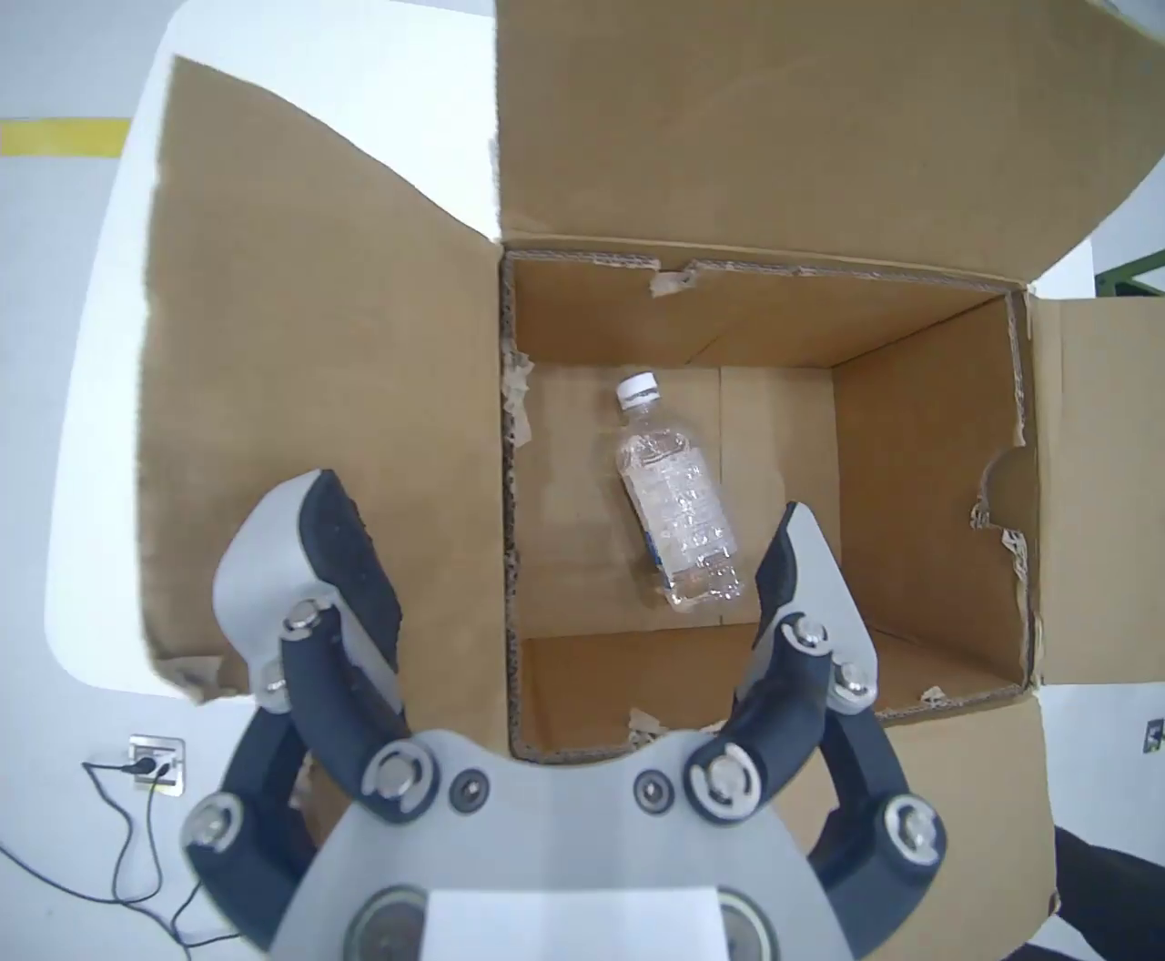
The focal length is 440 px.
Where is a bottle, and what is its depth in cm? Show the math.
Pixel: (669, 481)
Edge pixels: (631, 376), (712, 599)
Span in pixels = sqrt((712 - 631)**2 + (599 - 376)**2) = 237 px
Real span ~ 18.7 cm
Depth = focal length * real span / span in pixels = 440 * 18.7 / 237 = 34.7 cm
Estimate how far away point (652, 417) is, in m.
0.363
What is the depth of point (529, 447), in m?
0.350
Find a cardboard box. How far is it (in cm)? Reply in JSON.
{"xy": [859, 181], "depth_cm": 18.3}
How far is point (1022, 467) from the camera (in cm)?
24.1
